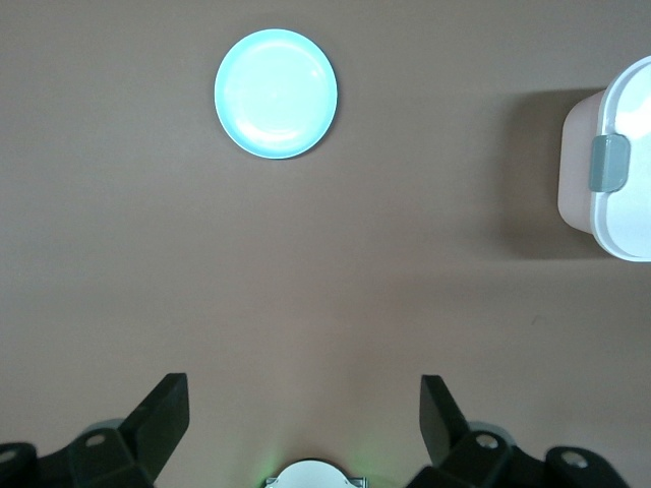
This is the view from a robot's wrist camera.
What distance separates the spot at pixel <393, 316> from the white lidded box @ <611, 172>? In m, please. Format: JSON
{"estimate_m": 0.364}
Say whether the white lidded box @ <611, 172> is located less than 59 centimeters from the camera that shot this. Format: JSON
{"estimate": true}
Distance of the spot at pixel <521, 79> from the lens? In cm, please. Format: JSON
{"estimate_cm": 58.5}
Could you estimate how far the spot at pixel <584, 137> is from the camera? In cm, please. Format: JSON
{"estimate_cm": 50.8}
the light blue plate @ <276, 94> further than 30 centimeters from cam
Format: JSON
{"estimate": true}
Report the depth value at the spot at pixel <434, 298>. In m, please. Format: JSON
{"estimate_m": 0.652}
